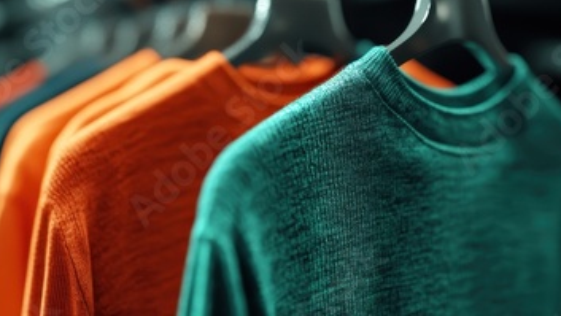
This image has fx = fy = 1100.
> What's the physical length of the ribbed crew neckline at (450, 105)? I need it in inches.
6.5 inches.
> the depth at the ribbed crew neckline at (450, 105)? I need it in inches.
39.6 inches.
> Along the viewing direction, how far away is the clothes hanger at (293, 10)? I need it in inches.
43.3 inches.
